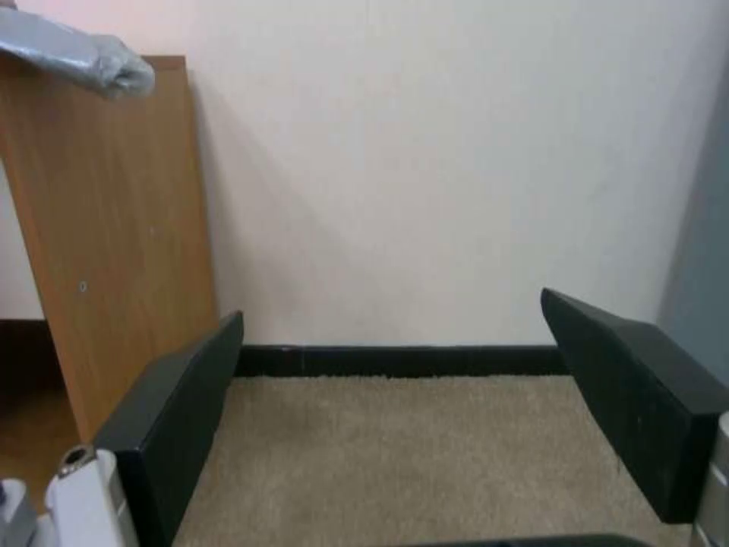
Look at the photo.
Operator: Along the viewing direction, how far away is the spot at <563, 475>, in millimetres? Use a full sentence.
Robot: From the lens, the spot at <563, 475> is about 578 millimetres away.
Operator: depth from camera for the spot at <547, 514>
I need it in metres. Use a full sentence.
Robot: Relative to the camera, the spot at <547, 514> sits at a depth of 0.531 metres.
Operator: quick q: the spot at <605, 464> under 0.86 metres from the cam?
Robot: yes
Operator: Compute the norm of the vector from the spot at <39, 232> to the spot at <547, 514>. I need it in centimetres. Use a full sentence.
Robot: The segment joining the spot at <39, 232> and the spot at <547, 514> has a length of 65.2 centimetres.
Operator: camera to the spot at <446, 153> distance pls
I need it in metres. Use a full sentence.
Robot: Relative to the camera, the spot at <446, 153> sits at a depth of 0.613 metres.
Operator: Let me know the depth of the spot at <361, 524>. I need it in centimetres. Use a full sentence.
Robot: The spot at <361, 524> appears at a camera distance of 51.9 centimetres.
